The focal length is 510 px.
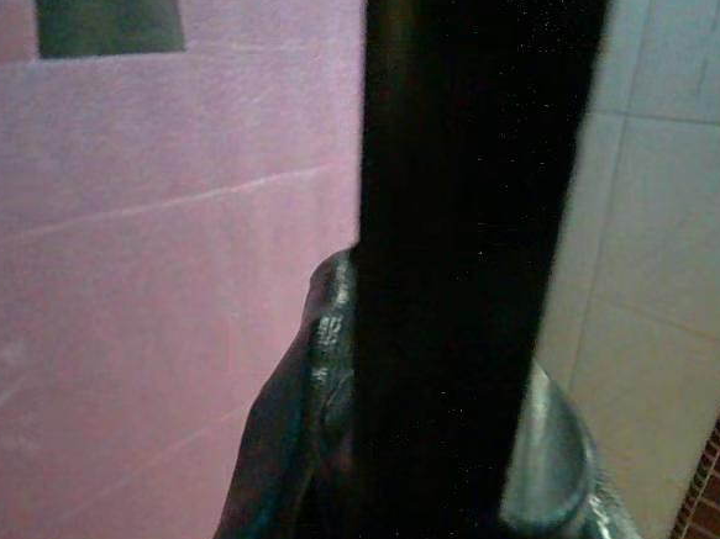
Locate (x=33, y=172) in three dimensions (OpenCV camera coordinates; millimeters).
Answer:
(-165, -49, 255)

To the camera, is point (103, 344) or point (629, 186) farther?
point (629, 186)

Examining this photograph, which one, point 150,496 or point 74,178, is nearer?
point 74,178

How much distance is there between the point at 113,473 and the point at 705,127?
61.2 centimetres

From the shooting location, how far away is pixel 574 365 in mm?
731

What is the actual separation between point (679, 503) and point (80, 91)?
2.704 feet

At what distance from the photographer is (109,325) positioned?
1.008 ft

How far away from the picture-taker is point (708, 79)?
487 mm

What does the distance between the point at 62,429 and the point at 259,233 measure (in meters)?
0.175

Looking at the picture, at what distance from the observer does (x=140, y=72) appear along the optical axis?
0.893 feet

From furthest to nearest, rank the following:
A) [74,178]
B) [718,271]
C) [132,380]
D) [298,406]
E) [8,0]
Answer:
[718,271] → [132,380] → [74,178] → [8,0] → [298,406]

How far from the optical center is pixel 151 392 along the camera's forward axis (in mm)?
342

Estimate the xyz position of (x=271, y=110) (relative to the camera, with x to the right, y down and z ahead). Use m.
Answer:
(-0.059, -0.105, 0.333)

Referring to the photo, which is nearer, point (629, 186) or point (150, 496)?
point (150, 496)

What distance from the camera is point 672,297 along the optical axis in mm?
590

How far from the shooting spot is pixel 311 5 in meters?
0.328

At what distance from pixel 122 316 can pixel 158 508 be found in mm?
166

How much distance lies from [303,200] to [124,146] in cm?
13.0

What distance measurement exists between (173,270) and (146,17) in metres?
0.146

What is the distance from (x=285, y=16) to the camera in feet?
1.044

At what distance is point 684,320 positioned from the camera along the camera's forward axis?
1.928 feet

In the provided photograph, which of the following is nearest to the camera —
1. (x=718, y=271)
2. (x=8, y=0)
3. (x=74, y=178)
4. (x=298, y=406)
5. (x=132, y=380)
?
(x=298, y=406)

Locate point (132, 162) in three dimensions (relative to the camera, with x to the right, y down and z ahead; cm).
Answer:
(-12.9, -6.1, 28.6)
